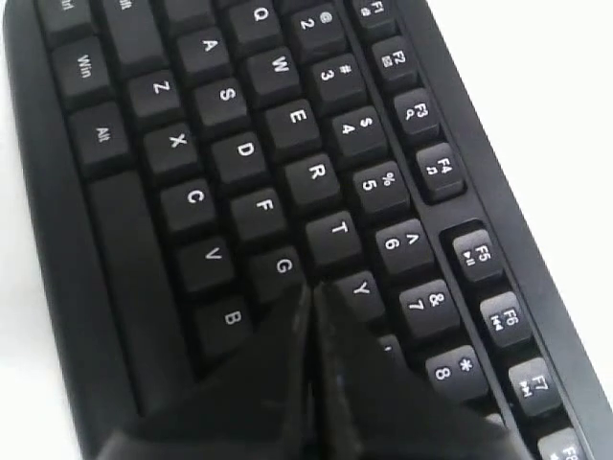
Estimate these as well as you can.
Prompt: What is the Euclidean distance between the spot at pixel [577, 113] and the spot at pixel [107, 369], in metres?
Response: Just about 0.177 metres.

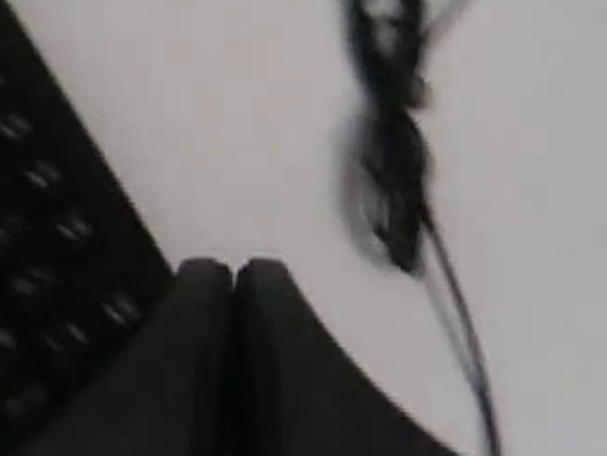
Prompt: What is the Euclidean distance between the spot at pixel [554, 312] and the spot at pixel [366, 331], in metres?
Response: Just about 0.066 metres.

